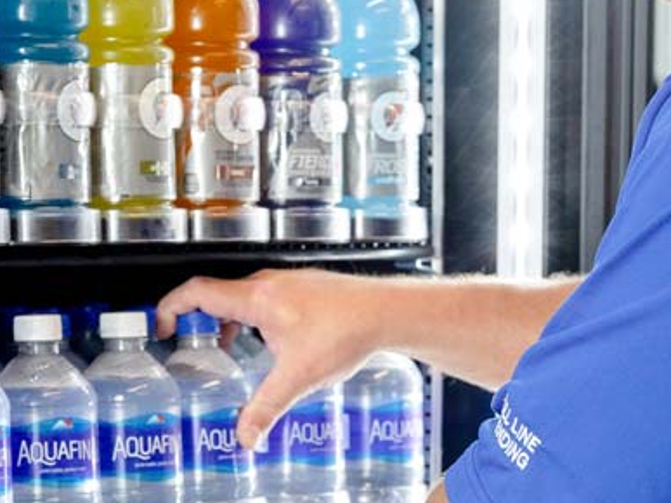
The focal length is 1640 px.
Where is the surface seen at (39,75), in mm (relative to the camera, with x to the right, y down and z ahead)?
(-389, -231, 2143)

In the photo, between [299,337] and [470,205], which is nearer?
[299,337]

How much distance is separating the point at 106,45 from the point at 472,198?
0.61 metres

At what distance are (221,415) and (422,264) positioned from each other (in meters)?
0.44

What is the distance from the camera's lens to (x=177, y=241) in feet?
7.16

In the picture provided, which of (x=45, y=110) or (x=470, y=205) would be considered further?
(x=470, y=205)

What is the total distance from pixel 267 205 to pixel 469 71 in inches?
15.3

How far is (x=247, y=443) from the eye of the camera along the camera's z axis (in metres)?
2.05

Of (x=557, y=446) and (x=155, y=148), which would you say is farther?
(x=155, y=148)

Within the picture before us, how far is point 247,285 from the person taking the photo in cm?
212

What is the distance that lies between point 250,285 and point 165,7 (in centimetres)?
44

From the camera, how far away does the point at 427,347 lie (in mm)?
2037

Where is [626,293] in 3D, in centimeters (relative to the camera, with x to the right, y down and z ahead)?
(22, 3, 125)

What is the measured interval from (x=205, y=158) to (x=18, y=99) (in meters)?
0.28

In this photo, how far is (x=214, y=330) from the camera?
2.36 metres

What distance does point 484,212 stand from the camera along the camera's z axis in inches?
98.7

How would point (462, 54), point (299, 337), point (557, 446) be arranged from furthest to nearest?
point (462, 54) > point (299, 337) > point (557, 446)

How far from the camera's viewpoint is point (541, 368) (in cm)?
129

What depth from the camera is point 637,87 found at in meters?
2.37

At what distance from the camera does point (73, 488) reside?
2170 mm

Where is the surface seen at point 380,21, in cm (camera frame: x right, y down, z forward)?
(7, -35, 253)

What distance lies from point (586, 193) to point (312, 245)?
0.41 meters

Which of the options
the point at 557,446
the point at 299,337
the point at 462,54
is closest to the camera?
the point at 557,446
